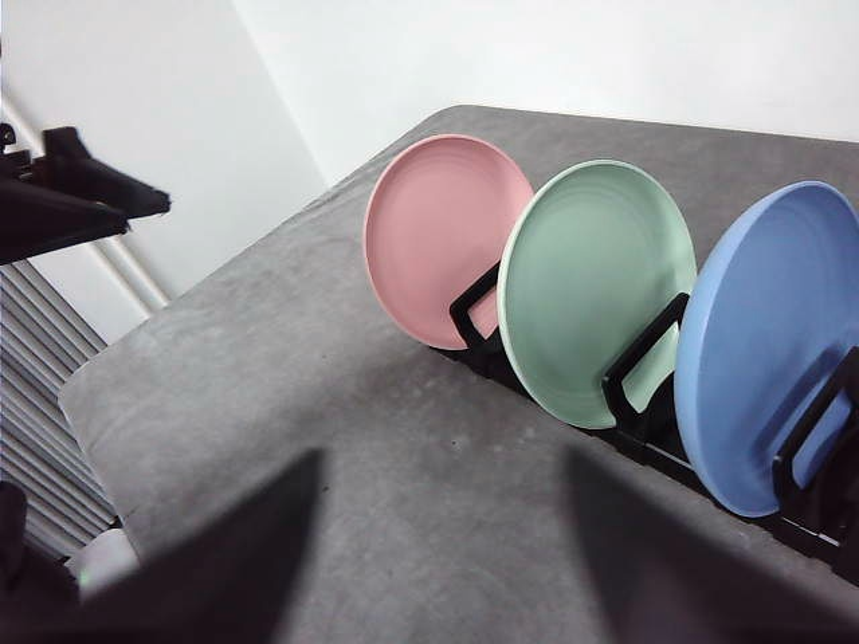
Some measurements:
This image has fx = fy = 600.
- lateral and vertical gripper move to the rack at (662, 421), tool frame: Right: 6.6in, then down: 6.5in.
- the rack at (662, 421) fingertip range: 14.8in.
